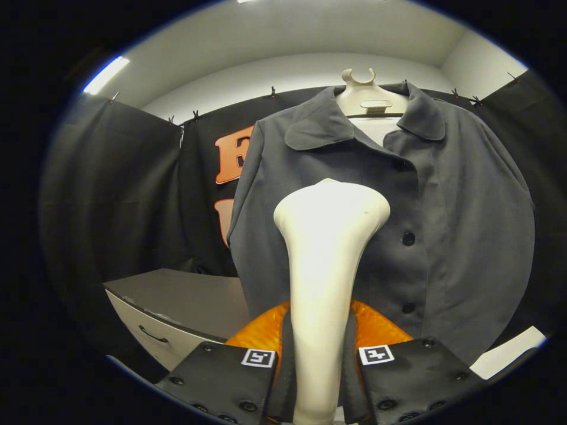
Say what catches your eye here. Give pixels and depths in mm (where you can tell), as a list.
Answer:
- bright strip light (106, 75)
- black cloth wall (129, 195)
- grey cabinet (182, 307): 330 mm
- drawer handle (153, 336)
- pale wall (289, 71)

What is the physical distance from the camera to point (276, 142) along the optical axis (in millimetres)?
254

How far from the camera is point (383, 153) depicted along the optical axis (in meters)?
0.190

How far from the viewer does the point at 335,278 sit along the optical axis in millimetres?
105

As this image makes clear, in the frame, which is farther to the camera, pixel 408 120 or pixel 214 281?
pixel 214 281

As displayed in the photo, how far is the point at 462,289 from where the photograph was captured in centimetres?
13.7

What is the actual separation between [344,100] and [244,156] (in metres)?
0.807

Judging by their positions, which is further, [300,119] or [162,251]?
[162,251]

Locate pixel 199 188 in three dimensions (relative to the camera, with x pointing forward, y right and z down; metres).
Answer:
(1.123, -0.530, -0.172)

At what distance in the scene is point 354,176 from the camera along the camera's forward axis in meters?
0.209

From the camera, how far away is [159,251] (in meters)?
0.907

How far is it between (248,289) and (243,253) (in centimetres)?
4.9

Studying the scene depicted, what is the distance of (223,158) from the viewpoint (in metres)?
1.033

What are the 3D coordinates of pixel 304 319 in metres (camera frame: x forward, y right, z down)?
(0.094, 0.009, 0.069)

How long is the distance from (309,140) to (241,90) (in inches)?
52.14

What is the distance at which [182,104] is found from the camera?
1.319m

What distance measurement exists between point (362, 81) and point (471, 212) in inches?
11.88

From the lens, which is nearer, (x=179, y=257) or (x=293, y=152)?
(x=293, y=152)
